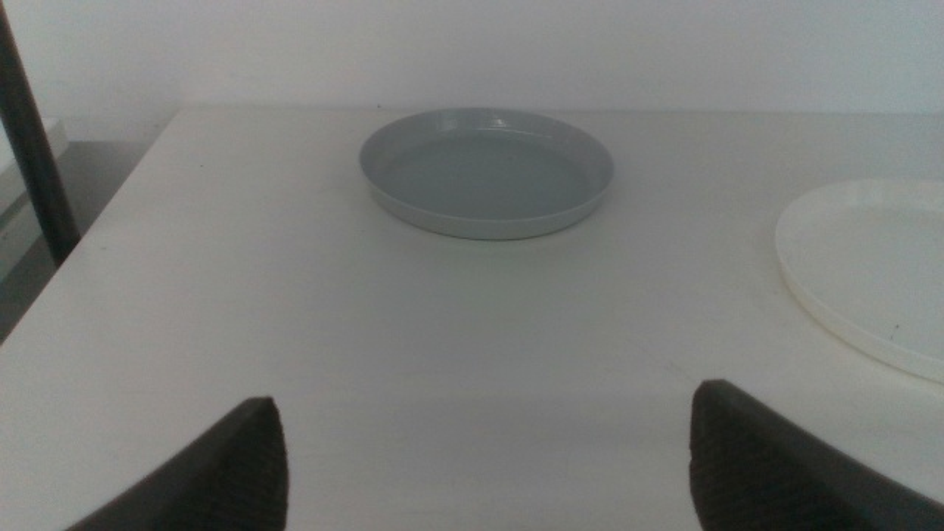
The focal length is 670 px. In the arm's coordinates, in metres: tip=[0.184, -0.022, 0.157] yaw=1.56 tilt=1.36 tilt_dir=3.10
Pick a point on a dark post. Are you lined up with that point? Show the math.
Dark post: at (36, 148)
Where the gripper would land if lowered vertically: below the picture
Error right in the picture ~ -0.246 m
Error up in the picture ~ 0.281 m
Picture right, in the arm's axes = (cos(yaw), sin(yaw)) = (cos(1.56), sin(1.56)) = (0.011, 1.000)
Picture up, in the arm's axes = (-sin(yaw), cos(yaw)) = (-1.000, 0.011)
Move = error right * picture right + error up * picture up = -0.246 * (0.011, 1.000) + 0.281 * (-1.000, 0.011) = (-0.284, -0.243) m
New position = tip + move = (0.184, -0.022) + (-0.284, -0.243) = (-0.100, -0.265) m
Length of the move = sqrt((-0.284)**2 + (-0.243)**2) = 0.374 m
Lined up (within 0.02 m)? 0.374 >= 0.02, so no
